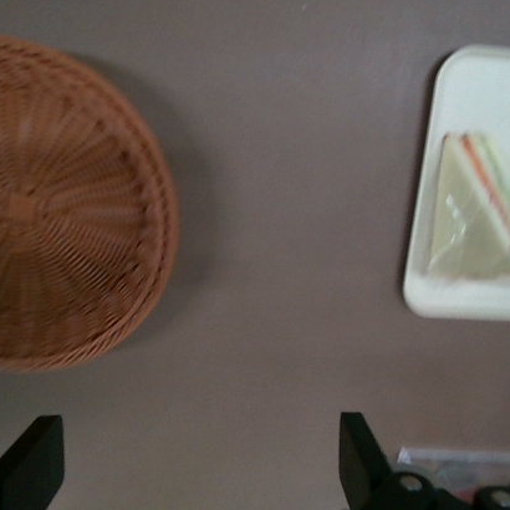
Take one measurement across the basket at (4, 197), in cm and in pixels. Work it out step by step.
Real size: about 28.6 cm
Edges: (23, 42), (23, 367)
Size in the image = 367 - 42 = 325 px
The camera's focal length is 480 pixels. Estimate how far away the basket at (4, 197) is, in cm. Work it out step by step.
Distance from the camera = focal length * real size / size in the image = 480 * 28.6 / 325 = 42.2 cm
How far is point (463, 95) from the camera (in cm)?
45.6
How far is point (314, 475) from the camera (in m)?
0.558
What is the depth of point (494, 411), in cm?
54.9
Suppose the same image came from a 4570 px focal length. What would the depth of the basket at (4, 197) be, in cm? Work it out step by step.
Distance from the camera = focal length * real size / size in the image = 4570 * 28.6 / 325 = 402.2 cm
